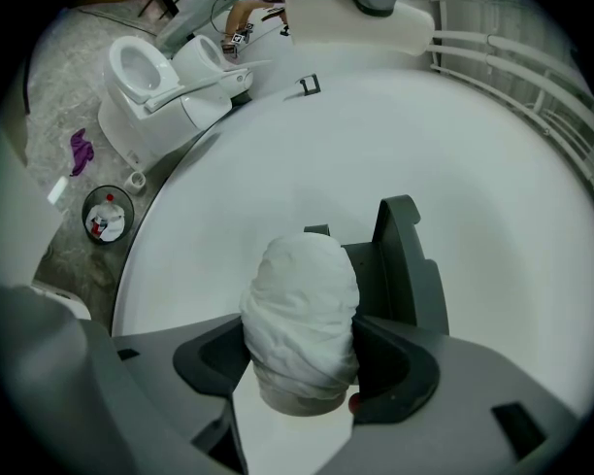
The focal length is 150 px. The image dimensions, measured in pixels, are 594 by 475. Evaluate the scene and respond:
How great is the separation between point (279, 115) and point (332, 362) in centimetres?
81.4

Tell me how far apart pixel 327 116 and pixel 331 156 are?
0.876 feet

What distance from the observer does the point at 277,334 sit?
2.48 inches

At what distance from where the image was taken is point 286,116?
0.528 meters

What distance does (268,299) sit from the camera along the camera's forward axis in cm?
7.2

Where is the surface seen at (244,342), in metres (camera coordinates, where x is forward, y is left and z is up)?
(0.071, 0.031, -0.060)

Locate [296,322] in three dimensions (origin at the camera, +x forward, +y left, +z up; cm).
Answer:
(6.5, 0.0, -4.2)

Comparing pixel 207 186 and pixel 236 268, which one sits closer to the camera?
pixel 236 268

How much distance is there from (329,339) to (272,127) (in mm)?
664

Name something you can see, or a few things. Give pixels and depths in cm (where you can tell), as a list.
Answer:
- small bin (108, 216)
- dark wall holder (400, 270)
- full white paper roll (302, 319): 6.5 cm

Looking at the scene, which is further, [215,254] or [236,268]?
[215,254]

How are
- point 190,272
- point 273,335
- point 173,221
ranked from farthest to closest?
point 173,221, point 190,272, point 273,335

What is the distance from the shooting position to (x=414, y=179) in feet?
0.652

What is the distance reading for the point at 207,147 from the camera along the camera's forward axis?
2.317 feet

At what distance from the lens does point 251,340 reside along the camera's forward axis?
0.220 feet

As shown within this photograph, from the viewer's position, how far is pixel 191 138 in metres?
0.516

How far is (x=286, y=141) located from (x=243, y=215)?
0.272 meters

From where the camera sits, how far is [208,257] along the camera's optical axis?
28.7 centimetres
